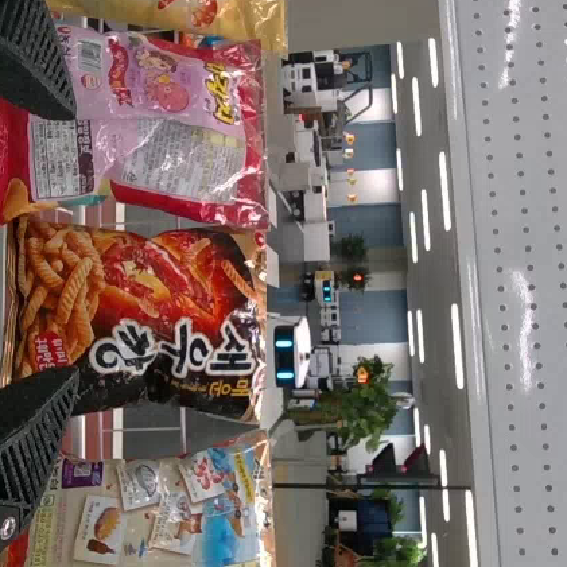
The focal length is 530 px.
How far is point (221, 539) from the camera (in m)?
0.388
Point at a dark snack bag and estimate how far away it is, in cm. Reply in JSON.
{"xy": [159, 317], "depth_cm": 39.1}
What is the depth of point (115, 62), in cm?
39.9
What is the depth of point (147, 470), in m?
0.392
